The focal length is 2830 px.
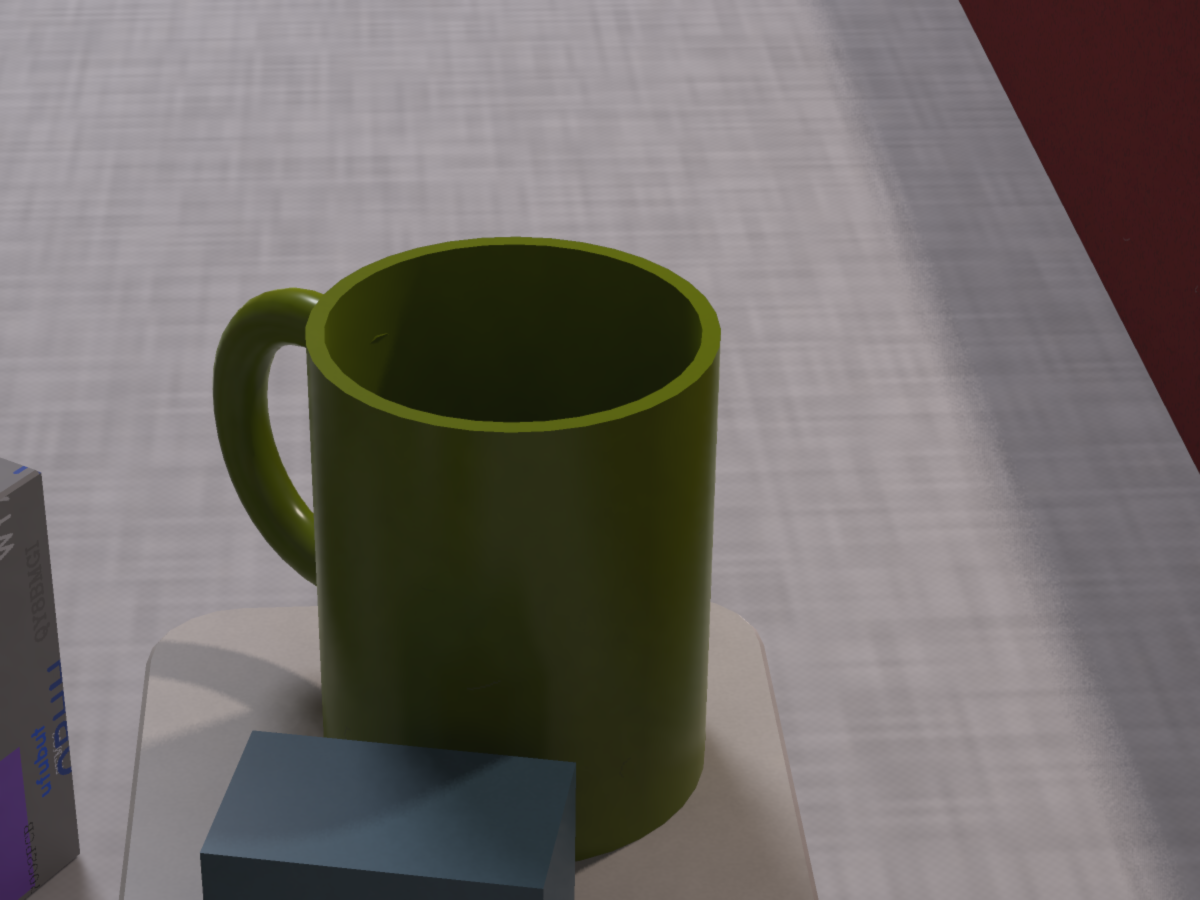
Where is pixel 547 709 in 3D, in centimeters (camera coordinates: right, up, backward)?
(-0.8, -4.1, -45.2)

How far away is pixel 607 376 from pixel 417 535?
0.064 m

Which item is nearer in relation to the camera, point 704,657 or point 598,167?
point 704,657

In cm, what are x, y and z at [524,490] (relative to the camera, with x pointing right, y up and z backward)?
(-1.2, -0.6, -43.1)

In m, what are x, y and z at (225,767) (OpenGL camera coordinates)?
(-0.065, -0.055, -0.490)

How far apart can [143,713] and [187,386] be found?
0.943ft

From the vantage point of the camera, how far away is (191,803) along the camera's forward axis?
18.96 inches

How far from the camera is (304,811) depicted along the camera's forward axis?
0.431m

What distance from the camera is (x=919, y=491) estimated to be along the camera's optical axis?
73.9 cm

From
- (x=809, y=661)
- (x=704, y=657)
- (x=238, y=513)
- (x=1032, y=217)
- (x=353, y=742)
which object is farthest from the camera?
(x=1032, y=217)

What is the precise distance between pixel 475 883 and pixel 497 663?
0.043 metres

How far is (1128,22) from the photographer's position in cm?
80.6

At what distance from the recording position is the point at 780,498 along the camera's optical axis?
2.412ft

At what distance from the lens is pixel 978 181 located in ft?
2.968

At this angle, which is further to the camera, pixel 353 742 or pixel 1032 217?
pixel 1032 217

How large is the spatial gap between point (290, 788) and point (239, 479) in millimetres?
89

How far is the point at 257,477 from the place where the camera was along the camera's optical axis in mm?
509

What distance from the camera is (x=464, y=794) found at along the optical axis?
435mm

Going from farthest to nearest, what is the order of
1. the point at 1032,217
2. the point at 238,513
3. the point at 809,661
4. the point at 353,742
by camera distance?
the point at 1032,217
the point at 238,513
the point at 809,661
the point at 353,742

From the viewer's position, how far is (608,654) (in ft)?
1.479

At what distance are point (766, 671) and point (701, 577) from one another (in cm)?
5.9

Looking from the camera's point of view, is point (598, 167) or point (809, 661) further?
point (598, 167)

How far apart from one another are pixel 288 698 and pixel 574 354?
0.082 meters
